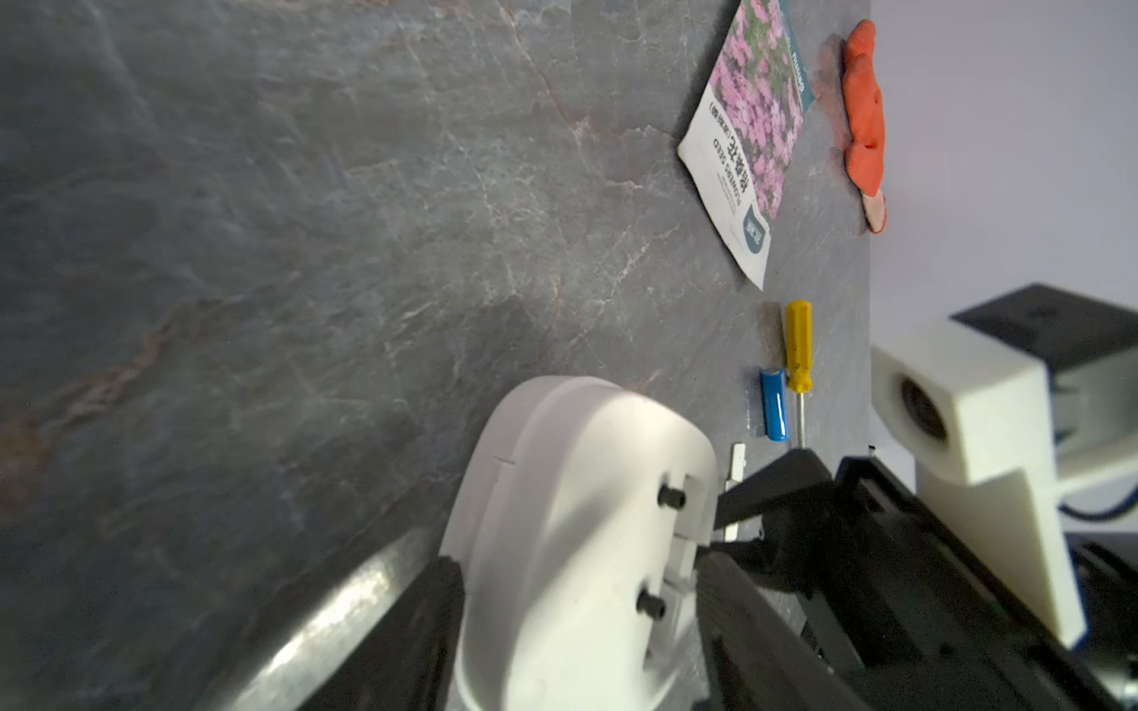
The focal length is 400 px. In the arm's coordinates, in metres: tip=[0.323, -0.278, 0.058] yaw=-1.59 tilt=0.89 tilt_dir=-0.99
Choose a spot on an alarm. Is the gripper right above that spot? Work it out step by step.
Alarm: at (573, 479)
Where the gripper would land: (570, 574)
Error right in the image ≈ 0.002 m
Error up in the image ≈ 0.021 m
Image right, in the arm's axes = (cos(yaw), sin(yaw)) = (cos(-1.59), sin(-1.59)) = (-0.019, -1.000)
Image up, in the arm's axes = (-sin(yaw), cos(yaw)) = (1.000, -0.019)
Move = error right * image right + error up * image up = 0.002 * (-0.019, -1.000) + 0.021 * (1.000, -0.019) = (0.021, -0.002) m
New position = tip + move = (0.323, -0.278) + (0.021, -0.002) = (0.344, -0.280) m
Distance to move = sqrt(0.021^2 + (-0.002)^2) = 0.021 m
Lined up (within 0.02 m)? 0.021 >= 0.02, so no
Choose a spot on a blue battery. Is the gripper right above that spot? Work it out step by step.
Blue battery: at (772, 403)
Where the gripper would land: (570, 574)
Error right in the image ≈ 0.224 m
Error up in the image ≈ 0.013 m
Image right, in the arm's axes = (cos(yaw), sin(yaw)) = (cos(-1.59), sin(-1.59)) = (-0.019, -1.000)
Image up, in the arm's axes = (-sin(yaw), cos(yaw)) = (1.000, -0.019)
Move = error right * image right + error up * image up = 0.224 * (-0.019, -1.000) + 0.013 * (1.000, -0.019) = (0.009, -0.224) m
New position = tip + move = (0.323, -0.278) + (0.009, -0.224) = (0.332, -0.502) m
Distance to move = sqrt(0.009^2 + (-0.224)^2) = 0.224 m
Lined up (within 0.02 m)? 0.224 >= 0.02, so no
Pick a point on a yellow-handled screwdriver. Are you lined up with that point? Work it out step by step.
Yellow-handled screwdriver: at (797, 344)
Where the gripper would land: (570, 574)
Error right in the image ≈ 0.260 m
Error up in the image ≈ 0.051 m
Image right, in the arm's axes = (cos(yaw), sin(yaw)) = (cos(-1.59), sin(-1.59)) = (-0.019, -1.000)
Image up, in the arm's axes = (-sin(yaw), cos(yaw)) = (1.000, -0.019)
Move = error right * image right + error up * image up = 0.260 * (-0.019, -1.000) + 0.051 * (1.000, -0.019) = (0.046, -0.261) m
New position = tip + move = (0.323, -0.278) + (0.046, -0.261) = (0.369, -0.539) m
Distance to move = sqrt(0.046^2 + (-0.261)^2) = 0.265 m
Lined up (within 0.02 m)? 0.265 >= 0.02, so no
